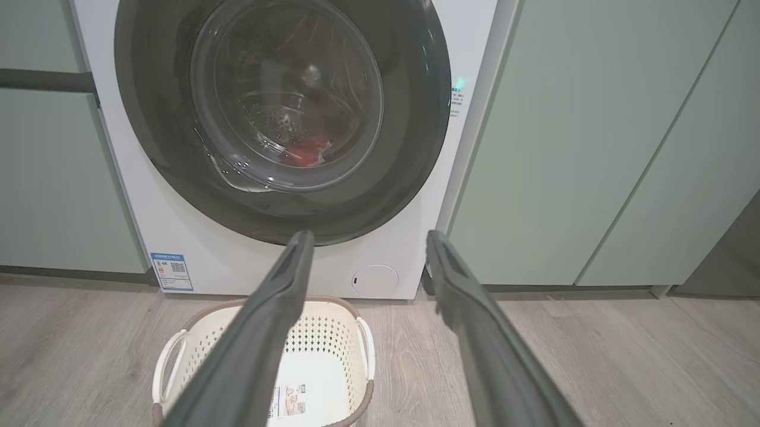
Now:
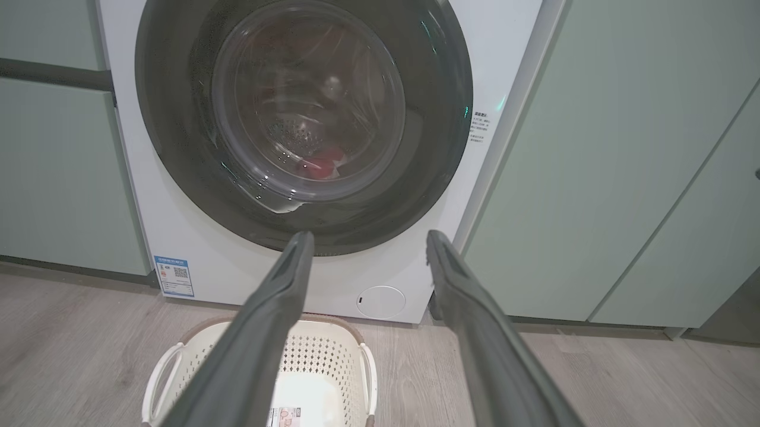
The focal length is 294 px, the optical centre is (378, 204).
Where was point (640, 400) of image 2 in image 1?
[629, 355]
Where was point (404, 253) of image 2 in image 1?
[396, 235]
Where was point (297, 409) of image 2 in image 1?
[301, 386]
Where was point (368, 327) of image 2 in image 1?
[365, 305]
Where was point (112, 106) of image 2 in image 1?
[96, 107]
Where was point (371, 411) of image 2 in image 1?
[370, 376]
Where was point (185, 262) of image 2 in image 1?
[181, 256]
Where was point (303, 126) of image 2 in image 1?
[286, 117]
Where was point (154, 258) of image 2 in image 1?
[151, 255]
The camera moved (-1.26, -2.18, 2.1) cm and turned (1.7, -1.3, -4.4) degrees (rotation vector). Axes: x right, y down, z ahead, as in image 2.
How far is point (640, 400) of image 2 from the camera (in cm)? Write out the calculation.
Same point in image 1: (629, 355)
Lens distortion: too large to triangulate
Depth by eye ≈ 67.1 cm
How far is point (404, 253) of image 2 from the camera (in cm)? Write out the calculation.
Same point in image 1: (396, 235)
Lens distortion: small
Without the rotation = (396, 235) rotated by (-1.7, 1.3, 4.4) degrees = (400, 245)
Parallax in y = 245 − 253 = -8 px, too small to triangulate
Depth by eye ≈ 60.5 cm
